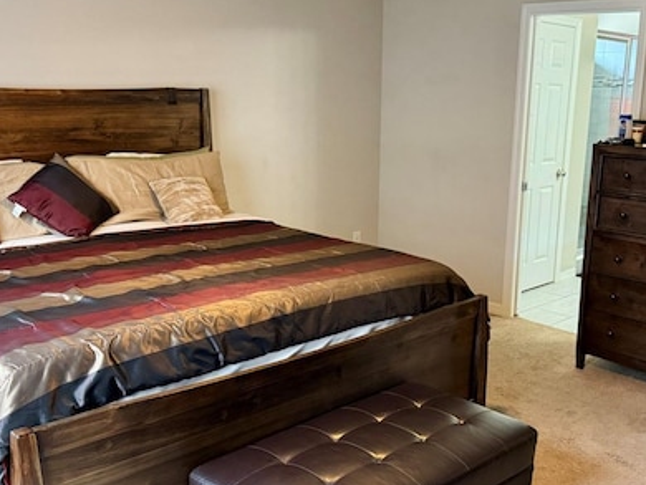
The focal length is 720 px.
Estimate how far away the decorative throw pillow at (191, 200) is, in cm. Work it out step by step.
Edges: (148, 182), (224, 215)
Actual span ≈ 42.4 cm
Span in the image = sqrt((224 - 148)^2 + (215 - 182)^2) = 83 px
Depth = focal length * actual span / span in the image = 720 * 42.4 / 83 = 367.8 cm
